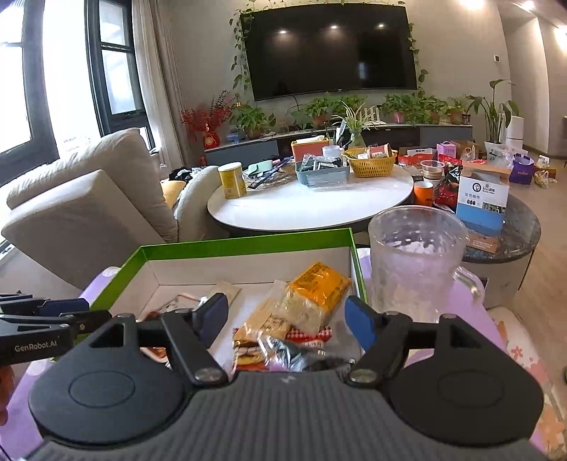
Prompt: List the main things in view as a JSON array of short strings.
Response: ["television", "potted plants", "window", "curtain", "sofa", "coffee table", "storage box", "packaged snacks", "clear pitcher", "purple cloth", "black gripper"]

Prompt: Depth to the orange cake pack @ column 319, row 287, please. [cm] Leave out the unit.
Response: 23.0

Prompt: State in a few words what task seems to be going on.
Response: Picking or placing packaged snacks

Prompt: Tell me: the point at column 143, row 315 or the point at column 175, row 159, which is nearer the camera?
Response: point at column 143, row 315

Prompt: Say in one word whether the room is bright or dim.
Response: Bright

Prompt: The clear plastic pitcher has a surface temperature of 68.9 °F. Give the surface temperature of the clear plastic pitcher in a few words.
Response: 68.9 °F

